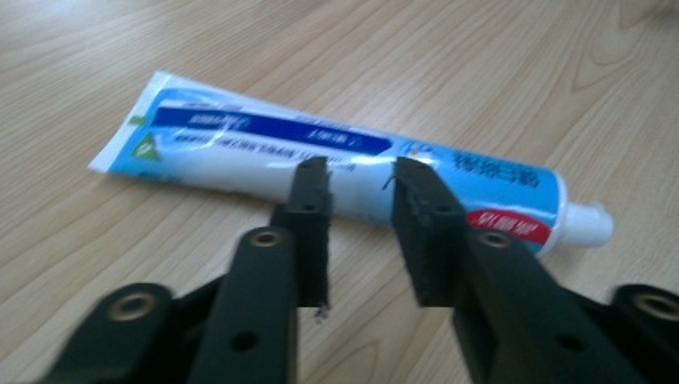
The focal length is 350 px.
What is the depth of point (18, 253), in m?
0.142
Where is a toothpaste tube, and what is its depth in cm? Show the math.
Pixel: (205, 138)
Opposite edges: (348, 215), (364, 129)
Span in the image = √((364 − 348)² + (215 − 129)²) = 87 px
True span ≈ 3.6 cm
Distance = focal length × true span ÷ span in the image = 350 × 3.6 ÷ 87 = 14.5 cm
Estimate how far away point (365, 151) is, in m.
0.135
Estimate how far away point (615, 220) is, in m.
0.166
